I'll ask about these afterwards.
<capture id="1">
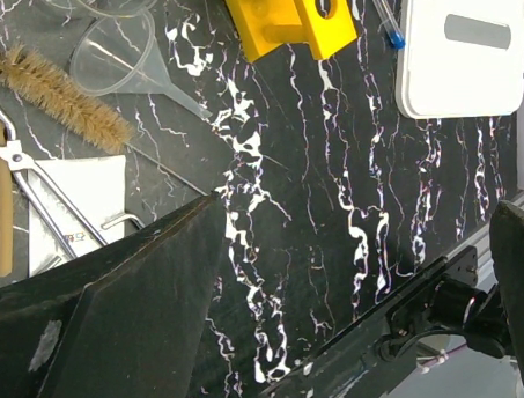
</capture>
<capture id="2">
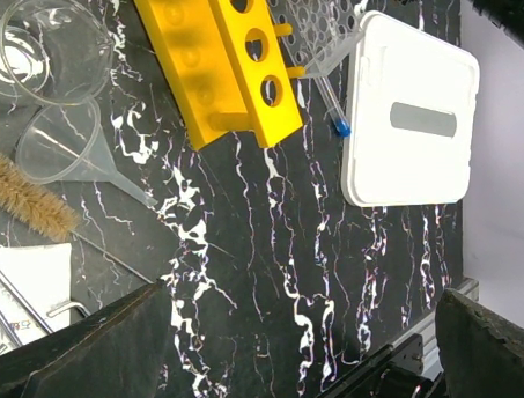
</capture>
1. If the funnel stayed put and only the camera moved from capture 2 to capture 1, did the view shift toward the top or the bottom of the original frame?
The bottom.
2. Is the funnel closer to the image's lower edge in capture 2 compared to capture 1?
Yes.
